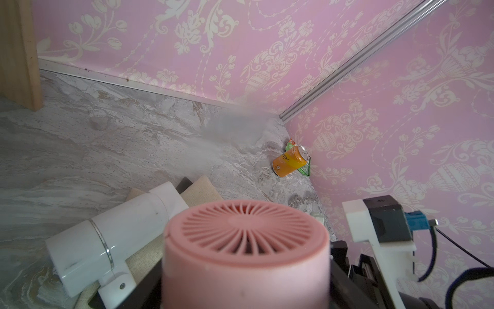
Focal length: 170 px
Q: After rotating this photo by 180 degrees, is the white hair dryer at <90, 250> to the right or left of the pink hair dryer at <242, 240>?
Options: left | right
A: right
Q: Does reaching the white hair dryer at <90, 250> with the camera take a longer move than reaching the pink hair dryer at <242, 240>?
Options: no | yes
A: yes
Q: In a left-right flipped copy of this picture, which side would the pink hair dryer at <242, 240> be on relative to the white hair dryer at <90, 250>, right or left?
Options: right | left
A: left
